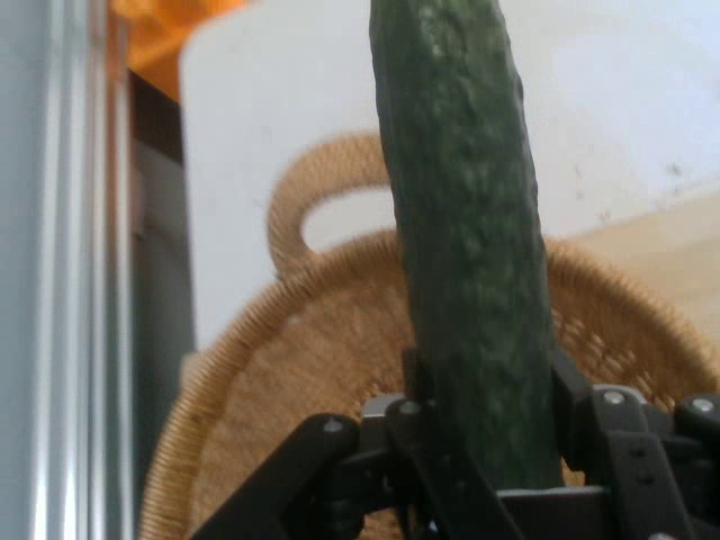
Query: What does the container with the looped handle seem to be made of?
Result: It seems to be made of a woven natural fiber, such as wicker or straw.
Query: Please report the distance between the lens and the spot at (x=659, y=160). Answer in cm. Format: JSON
Result: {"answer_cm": 34.8}
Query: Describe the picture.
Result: A black robotic gripper holds a dark green cucumber over a round woven basket with a looped handle, with a white surface behind it.
Query: Check the photo: how much farther is the basket @ (x=282, y=381) than the cucumber @ (x=468, y=237), in cm? Format: JSON
Result: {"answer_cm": 20.3}
Query: Tell me how far into the scene the spot at (x=258, y=108) sits, measured from the camera. Answer in cm. Format: JSON
Result: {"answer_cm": 48.6}
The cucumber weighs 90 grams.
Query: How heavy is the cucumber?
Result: 90 grams.
Query: Need to know the nearer one: the spot at (x=594, y=237) or the spot at (x=1, y=406). Format: JSON
Result: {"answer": "spot at (x=594, y=237)"}
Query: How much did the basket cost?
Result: Can't tell from the photo.
